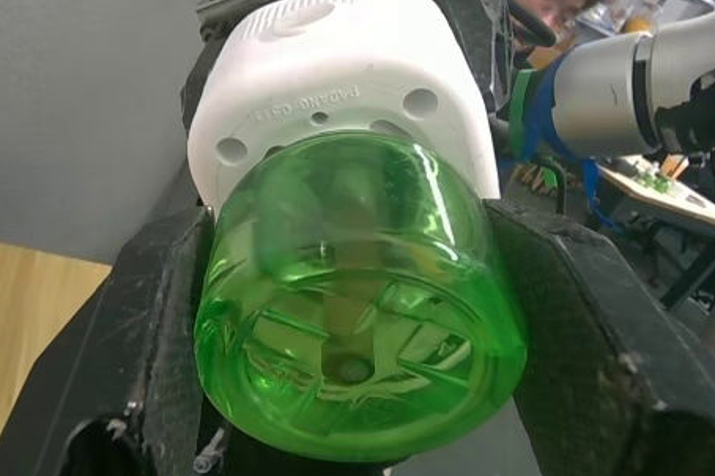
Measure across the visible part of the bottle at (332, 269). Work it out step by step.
Physical size ~ 4.9 cm
Opposite edges: (289, 145), (399, 459)
Size in the image = sqrt((399 - 289)**2 + (459 - 145)**2) = 333 px
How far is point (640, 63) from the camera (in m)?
0.299
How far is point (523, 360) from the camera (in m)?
0.079
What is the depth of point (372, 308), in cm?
7.9
